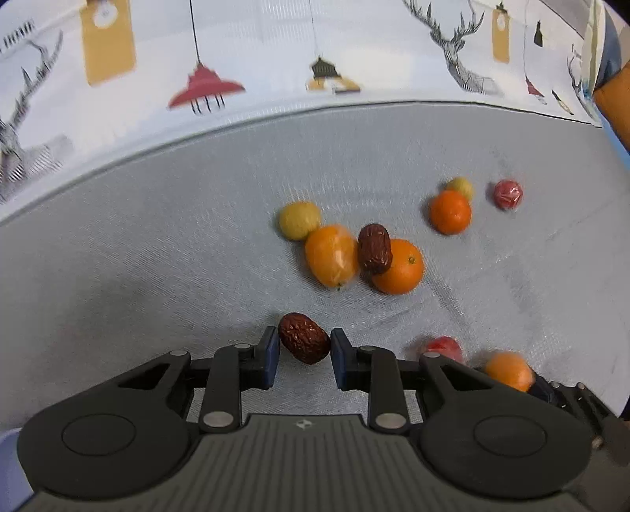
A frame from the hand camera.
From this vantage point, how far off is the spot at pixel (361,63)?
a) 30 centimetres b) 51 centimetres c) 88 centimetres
a)
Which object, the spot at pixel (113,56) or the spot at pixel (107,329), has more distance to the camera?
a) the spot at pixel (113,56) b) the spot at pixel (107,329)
a)
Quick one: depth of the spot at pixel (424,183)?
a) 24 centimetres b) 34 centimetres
a)
